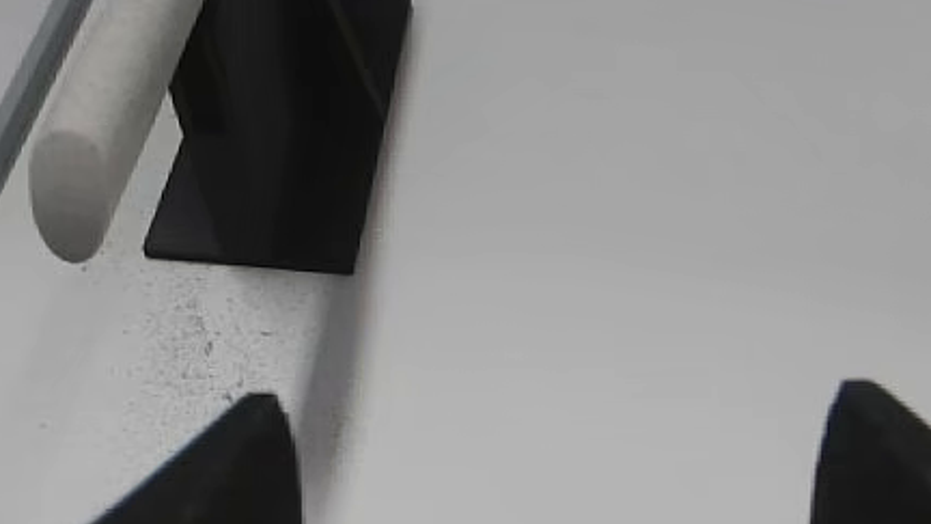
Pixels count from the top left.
Q1. How far must the end effector move forward until its tips are level with the pale handle at (x=104, y=108)? (Unit: centimeters) Reply in plain English.
A1. The approach depth from the fingertips to the pale handle at (x=104, y=108) is about 14.0 cm.

Q2. Along the approach vector, what's the offset from the TCP to the black stand at (x=281, y=89)? (Unit: centimeters) Reply in plain English.
A2. Only counting the approach direction, the black stand at (x=281, y=89) is forward of the fingertip plane by 27.2 cm.

Q3. Before grasping the pale handle at (x=104, y=108), what lateral and vertical alignment move is needed? (Unit: centimeters) Reply in plain English.
A3. Before approaching the pale handle at (x=104, y=108), the arm must first move 10.3 cm left and 0.2 cm up.

